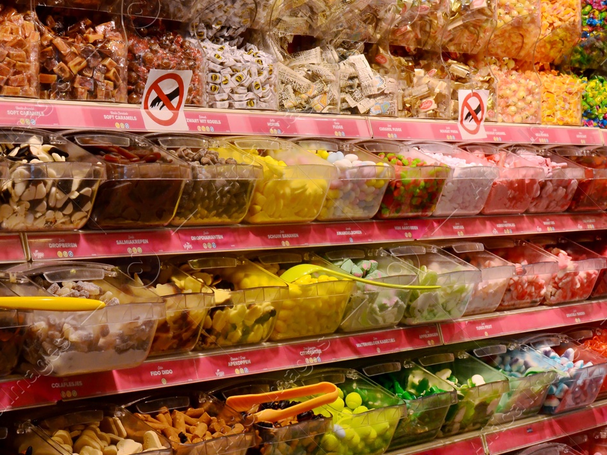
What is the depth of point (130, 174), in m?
2.139
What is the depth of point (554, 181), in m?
3.352
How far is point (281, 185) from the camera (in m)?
2.484
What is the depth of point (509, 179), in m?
3.188
